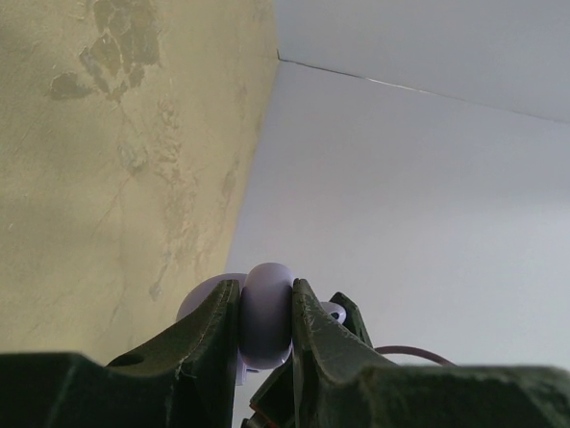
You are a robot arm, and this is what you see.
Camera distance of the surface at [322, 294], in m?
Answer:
Its depth is about 0.762 m.
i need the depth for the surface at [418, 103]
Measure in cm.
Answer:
Depth: 82.0 cm.
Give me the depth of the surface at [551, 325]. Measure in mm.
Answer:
756 mm.
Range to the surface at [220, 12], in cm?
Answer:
Maybe 38.8 cm.
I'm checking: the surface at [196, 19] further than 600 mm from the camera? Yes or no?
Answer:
no
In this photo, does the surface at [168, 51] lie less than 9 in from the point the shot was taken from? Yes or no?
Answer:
no
